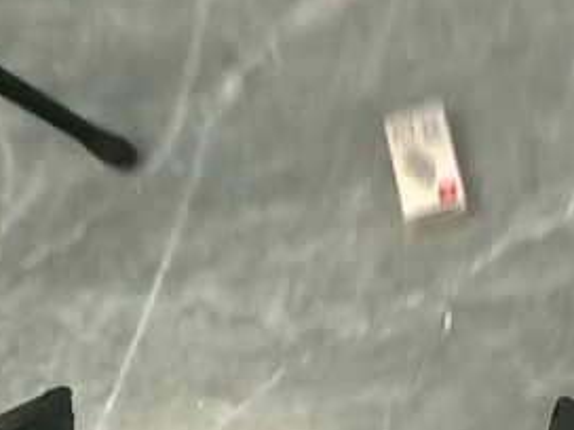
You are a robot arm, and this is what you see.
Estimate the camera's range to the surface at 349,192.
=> roughly 0.435 m
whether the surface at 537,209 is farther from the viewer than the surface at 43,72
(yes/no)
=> no
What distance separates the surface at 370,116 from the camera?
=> roughly 0.449 m
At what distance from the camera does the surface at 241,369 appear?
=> roughly 0.414 m
